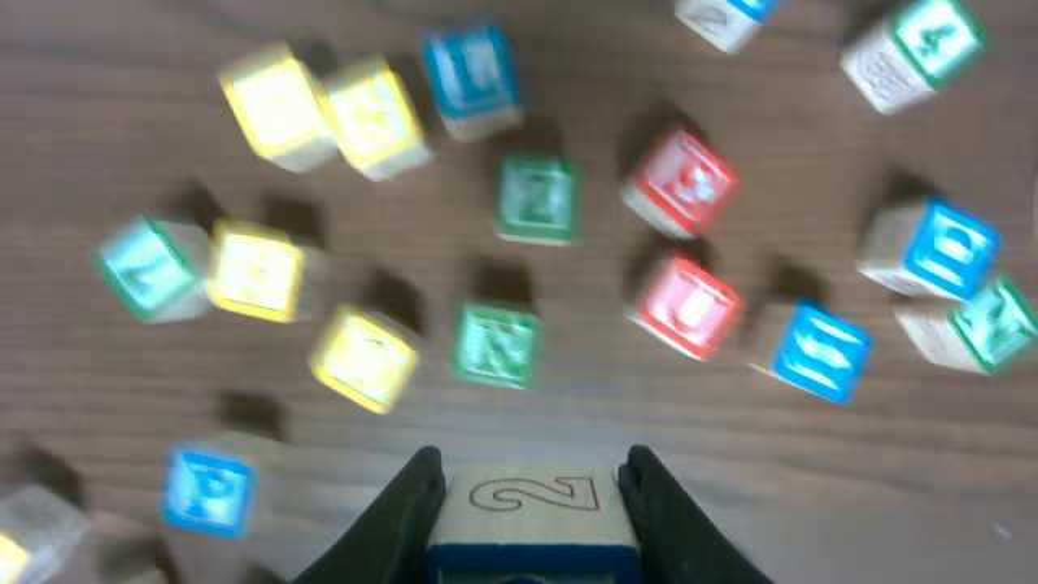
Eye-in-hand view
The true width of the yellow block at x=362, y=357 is 3.8 centimetres.
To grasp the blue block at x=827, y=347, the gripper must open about 3.4 centimetres.
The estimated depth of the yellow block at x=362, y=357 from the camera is 20.5 centimetres.
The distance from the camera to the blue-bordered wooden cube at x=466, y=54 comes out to 20.2 centimetres.
